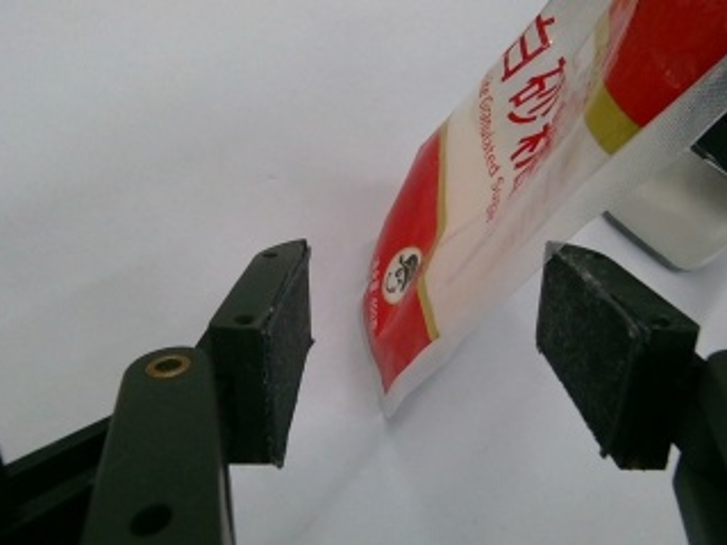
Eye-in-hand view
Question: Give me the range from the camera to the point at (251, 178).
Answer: 234 mm

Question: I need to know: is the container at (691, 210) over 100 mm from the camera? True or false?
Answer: True

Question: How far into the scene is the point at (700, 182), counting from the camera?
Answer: 247 mm

